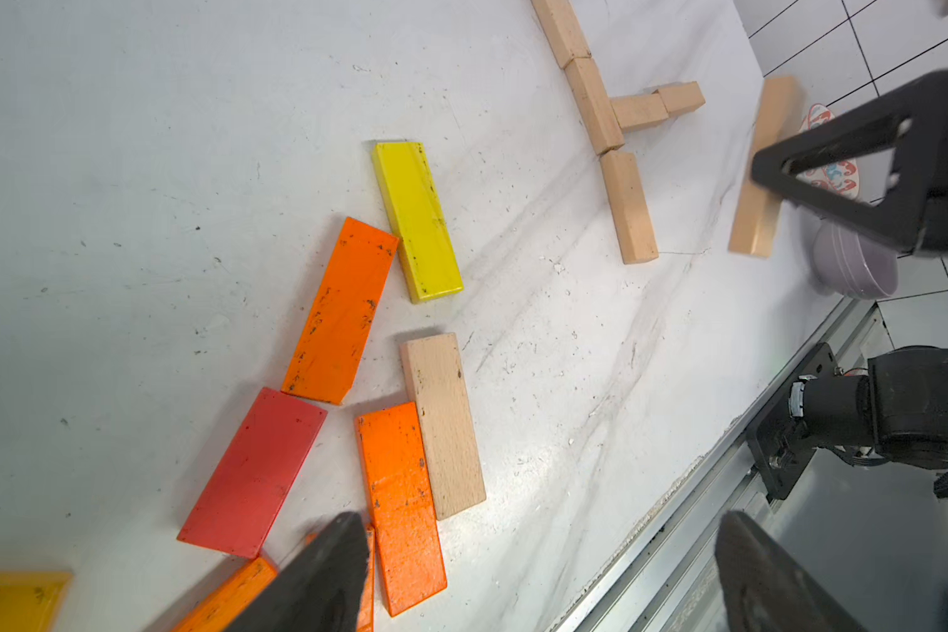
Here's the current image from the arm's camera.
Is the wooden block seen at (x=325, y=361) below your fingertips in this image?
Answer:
no
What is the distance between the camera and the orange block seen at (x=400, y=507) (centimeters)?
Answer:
around 20.8 cm
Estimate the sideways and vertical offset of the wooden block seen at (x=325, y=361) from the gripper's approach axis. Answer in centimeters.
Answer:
9.9 cm left, 3.2 cm down
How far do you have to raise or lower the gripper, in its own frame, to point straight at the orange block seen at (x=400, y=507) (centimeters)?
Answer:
9.5 cm down
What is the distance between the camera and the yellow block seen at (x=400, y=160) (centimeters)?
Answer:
around 24.6 cm
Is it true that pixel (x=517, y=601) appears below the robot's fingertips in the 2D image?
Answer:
yes
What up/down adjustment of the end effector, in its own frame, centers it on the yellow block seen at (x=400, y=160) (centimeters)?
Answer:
4.1 cm up
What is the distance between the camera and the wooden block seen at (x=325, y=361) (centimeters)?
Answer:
around 20.3 cm
